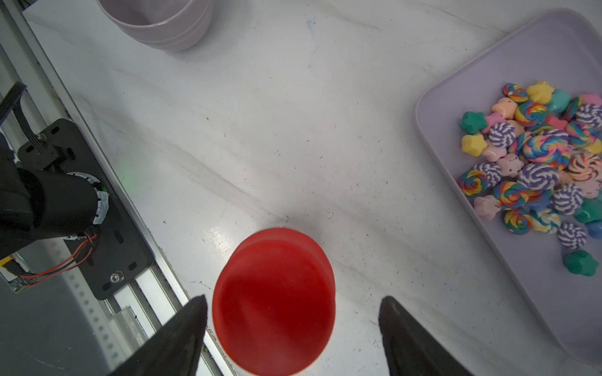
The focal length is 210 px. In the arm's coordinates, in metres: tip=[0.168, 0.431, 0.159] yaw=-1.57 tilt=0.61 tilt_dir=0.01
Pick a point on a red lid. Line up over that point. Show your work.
Red lid: at (273, 303)
Going straight down, the gripper lands at: (294, 299)
Gap right in the image ~ -0.011 m
Gap up in the image ~ -0.002 m
Image right, in the arm's axes = (cos(yaw), sin(yaw)) = (cos(-1.57), sin(-1.57)) = (0.001, -1.000)
Image up, in the arm's axes = (-sin(yaw), cos(yaw)) = (1.000, 0.001)
Move = gap right * image right + gap up * image up = -0.011 * (0.001, -1.000) + (-0.002) * (1.000, 0.001) = (-0.002, 0.011) m
Target = tip + move = (0.168, 0.431) + (-0.002, 0.011) = (0.166, 0.442) m
Length of the move = sqrt((-0.002)**2 + 0.011**2) = 0.011 m
Lined up to begin with (within 0.02 m)? 0.011 < 0.02, so yes
